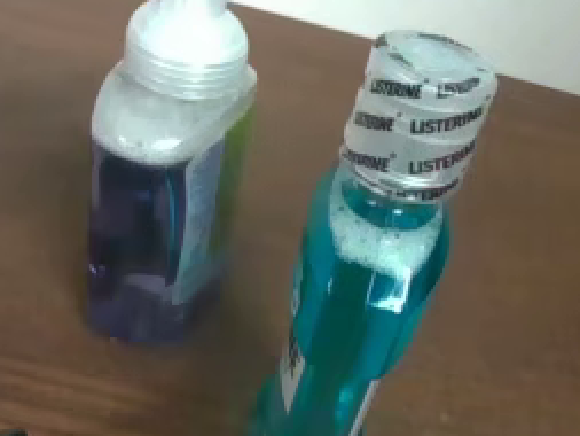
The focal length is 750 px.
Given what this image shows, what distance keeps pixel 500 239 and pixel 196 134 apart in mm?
226

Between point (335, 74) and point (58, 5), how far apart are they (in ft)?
0.650

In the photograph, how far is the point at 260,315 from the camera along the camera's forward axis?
34.1cm

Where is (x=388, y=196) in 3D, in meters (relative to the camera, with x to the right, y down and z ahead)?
(0.024, -0.005, 0.179)

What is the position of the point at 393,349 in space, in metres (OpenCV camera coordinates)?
(0.026, 0.033, 0.187)

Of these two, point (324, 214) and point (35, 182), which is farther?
point (35, 182)

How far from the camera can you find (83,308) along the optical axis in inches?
12.85

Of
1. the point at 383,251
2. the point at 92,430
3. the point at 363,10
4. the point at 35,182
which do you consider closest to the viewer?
the point at 383,251

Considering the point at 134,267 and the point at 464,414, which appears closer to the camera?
the point at 134,267

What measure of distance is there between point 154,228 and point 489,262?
0.203 m

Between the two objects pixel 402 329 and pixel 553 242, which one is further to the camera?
pixel 553 242

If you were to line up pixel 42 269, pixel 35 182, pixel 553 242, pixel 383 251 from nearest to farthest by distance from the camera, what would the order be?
pixel 383 251 < pixel 42 269 < pixel 35 182 < pixel 553 242

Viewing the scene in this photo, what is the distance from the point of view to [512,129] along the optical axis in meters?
0.536

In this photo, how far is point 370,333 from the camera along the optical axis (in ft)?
0.597

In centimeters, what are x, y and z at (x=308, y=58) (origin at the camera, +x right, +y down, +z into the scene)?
(1.5, -11.9, 55.8)

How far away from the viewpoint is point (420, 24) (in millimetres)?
597

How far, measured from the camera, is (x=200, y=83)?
0.853ft

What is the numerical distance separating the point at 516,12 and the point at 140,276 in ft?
1.367

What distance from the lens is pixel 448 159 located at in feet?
0.570

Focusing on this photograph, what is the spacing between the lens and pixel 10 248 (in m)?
0.346

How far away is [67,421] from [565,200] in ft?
1.088

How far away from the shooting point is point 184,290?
30.9 cm

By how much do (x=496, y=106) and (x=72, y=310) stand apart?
14.44 inches
